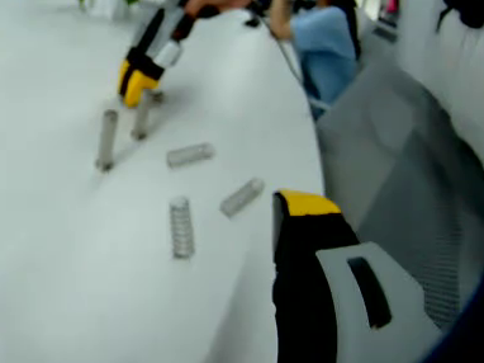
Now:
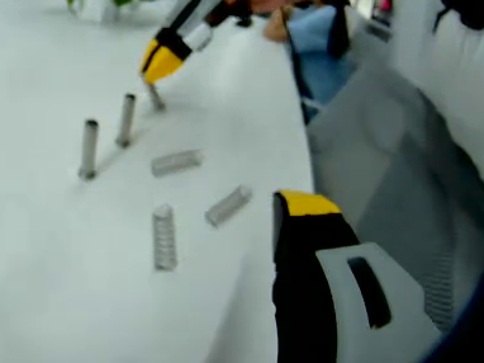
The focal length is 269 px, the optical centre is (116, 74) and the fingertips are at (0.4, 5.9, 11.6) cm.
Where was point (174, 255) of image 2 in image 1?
[191, 243]
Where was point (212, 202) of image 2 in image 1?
[226, 194]
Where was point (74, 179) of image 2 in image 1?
[88, 171]
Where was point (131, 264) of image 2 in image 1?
[145, 255]
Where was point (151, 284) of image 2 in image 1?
[167, 274]
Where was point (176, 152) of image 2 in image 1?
[190, 146]
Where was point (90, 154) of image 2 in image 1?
[108, 145]
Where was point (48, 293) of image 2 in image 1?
[61, 285]
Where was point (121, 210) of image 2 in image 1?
[136, 200]
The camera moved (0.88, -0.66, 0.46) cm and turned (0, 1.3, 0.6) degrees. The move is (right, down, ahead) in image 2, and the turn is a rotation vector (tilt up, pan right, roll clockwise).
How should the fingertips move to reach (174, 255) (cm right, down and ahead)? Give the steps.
Match in image 1: (191, 243)
Lens distortion: too large to triangulate
Estimated depth ≈ 16.1 cm
Right of the camera ≈ 4.2 cm
Down from the camera ≈ 13.1 cm
Offset = (right, down, depth) - fingertips = (4.2, 13.1, 16.1) - (0.4, 5.9, 11.6) = (3.8, 7.2, 4.5) cm
Between the fingers? no
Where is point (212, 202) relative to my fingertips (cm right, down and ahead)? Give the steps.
Match in image 1: (226, 194)
Lens distortion: too large to triangulate
Estimated depth ≈ 21.3 cm
Right of the camera ≈ 8.6 cm
Down from the camera ≈ 11.5 cm
Offset = (right, down, depth) - fingertips = (8.6, 11.5, 21.3) - (0.4, 5.9, 11.6) = (8.2, 5.6, 9.7) cm
Between the fingers? no
